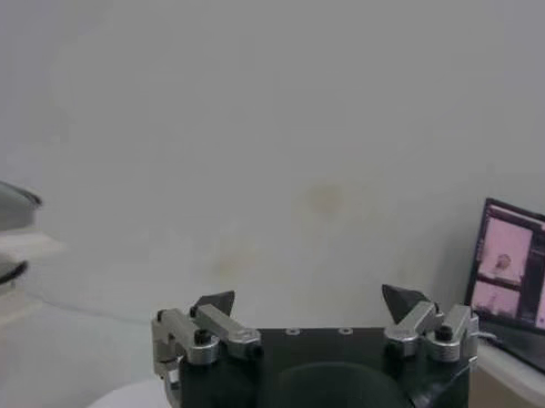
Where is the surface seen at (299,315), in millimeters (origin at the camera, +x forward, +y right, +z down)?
(744, 56, 229)

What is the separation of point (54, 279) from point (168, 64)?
1.494 feet

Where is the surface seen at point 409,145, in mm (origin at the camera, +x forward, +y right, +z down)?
(766, 292, -124)

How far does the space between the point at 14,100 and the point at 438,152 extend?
834 millimetres

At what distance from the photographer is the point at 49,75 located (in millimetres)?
693

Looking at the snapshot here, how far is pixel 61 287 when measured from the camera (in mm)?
690

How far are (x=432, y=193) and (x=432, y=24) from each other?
0.36 metres

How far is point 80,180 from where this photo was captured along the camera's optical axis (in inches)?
27.60

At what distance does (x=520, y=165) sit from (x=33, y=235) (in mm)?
913

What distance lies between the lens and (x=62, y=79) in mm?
696

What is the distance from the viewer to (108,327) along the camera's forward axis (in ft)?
2.12

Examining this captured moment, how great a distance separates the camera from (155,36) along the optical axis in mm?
717

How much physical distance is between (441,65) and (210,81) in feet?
1.61

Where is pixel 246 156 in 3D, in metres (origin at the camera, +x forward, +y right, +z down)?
(0.731, -0.049, -0.093)

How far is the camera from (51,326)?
0.60 meters

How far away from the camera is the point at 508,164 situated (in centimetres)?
79.4

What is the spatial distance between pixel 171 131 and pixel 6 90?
293 mm

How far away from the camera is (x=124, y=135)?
710mm
